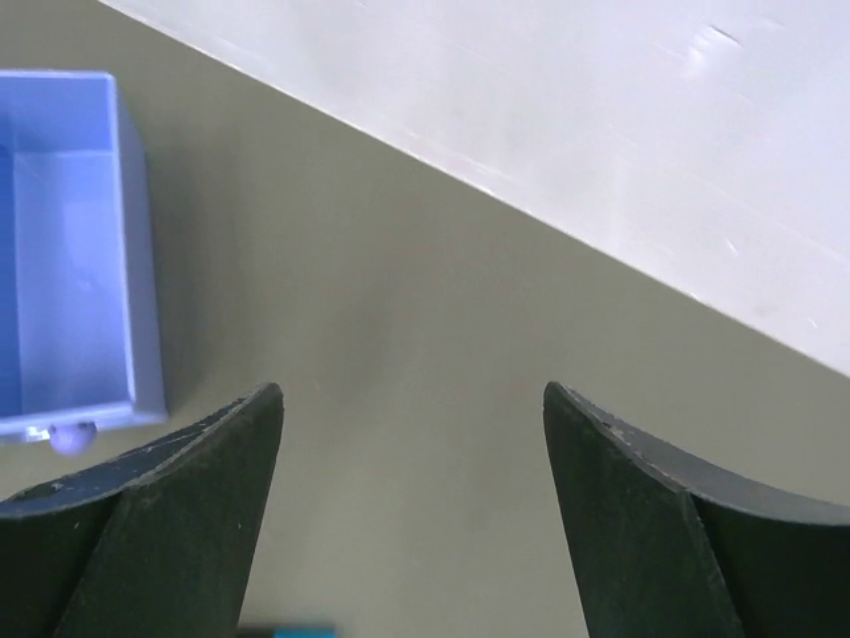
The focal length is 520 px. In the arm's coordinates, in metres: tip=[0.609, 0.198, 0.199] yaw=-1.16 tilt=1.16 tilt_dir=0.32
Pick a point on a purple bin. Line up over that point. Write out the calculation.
Purple bin: pixel (73, 254)
Spot straight below the gripper: (355, 433)
Gap right in the image ≈ -0.166 m
Gap up in the image ≈ 0.096 m
Image right, in the arm's axes = (cos(yaw), sin(yaw)) = (cos(-1.16), sin(-1.16)) = (0.399, -0.917)
Image up, in the arm's axes = (-sin(yaw), cos(yaw)) = (0.917, 0.399)
Move = gap right × image right + gap up × image up = -0.166 × (0.399, -0.917) + 0.096 × (0.917, 0.399) = (0.022, 0.191) m
Goal = tip + move = (0.609, 0.198) + (0.022, 0.191) = (0.631, 0.389) m
Distance to move = √(0.022² + 0.191²) = 0.192 m
Lined up before moving (within 0.02 m)? 0.192 ≥ 0.02, so no
